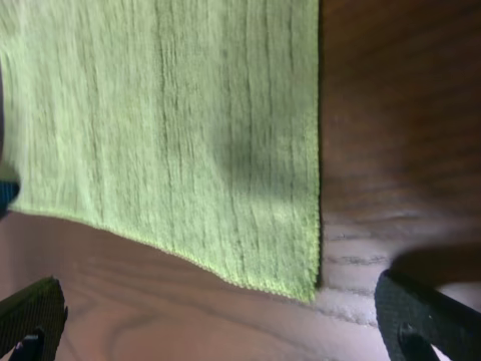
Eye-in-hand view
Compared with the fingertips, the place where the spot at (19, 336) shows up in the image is lower.
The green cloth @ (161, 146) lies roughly 9 cm from the fingertips.
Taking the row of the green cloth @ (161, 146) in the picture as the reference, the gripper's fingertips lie below it.
